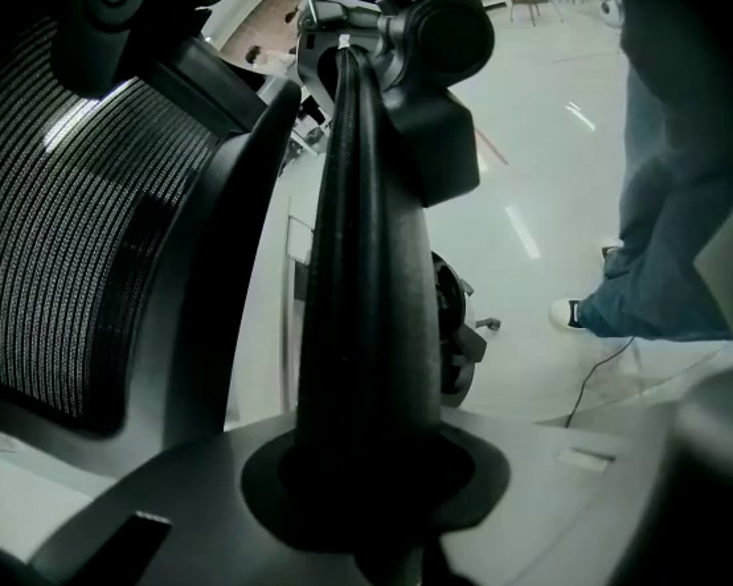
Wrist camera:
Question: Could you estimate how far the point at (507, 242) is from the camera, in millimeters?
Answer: The point at (507, 242) sits about 905 mm away.

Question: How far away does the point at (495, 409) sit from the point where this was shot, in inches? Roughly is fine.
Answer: That's 28 in.

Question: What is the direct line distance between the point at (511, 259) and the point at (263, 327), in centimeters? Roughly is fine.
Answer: It comes to 115 cm.

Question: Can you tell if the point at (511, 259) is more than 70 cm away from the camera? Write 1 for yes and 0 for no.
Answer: 1

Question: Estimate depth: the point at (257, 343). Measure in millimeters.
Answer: Roughly 626 mm.

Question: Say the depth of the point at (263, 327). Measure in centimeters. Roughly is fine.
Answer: It's roughly 63 cm from the lens.

